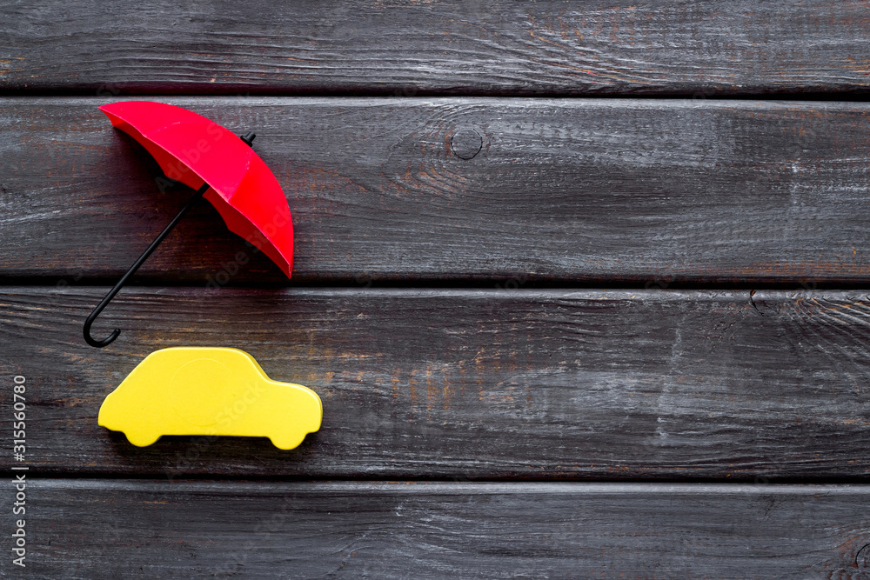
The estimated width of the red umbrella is 10.5cm.
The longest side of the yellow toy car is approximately 9.3cm.
